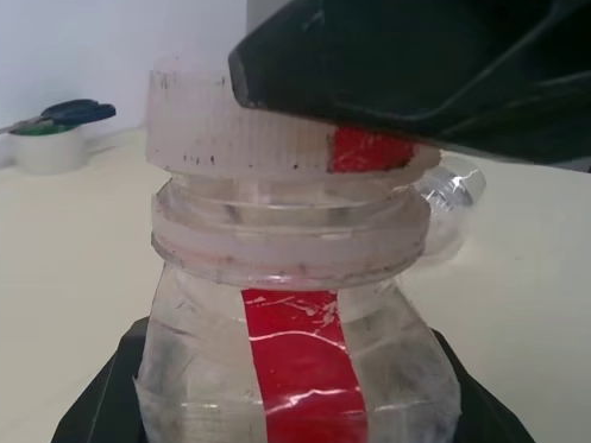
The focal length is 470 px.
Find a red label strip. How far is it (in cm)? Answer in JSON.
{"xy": [313, 398], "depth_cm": 5.7}
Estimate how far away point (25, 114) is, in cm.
57.1
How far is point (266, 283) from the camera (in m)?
0.061
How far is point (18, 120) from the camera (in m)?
0.567
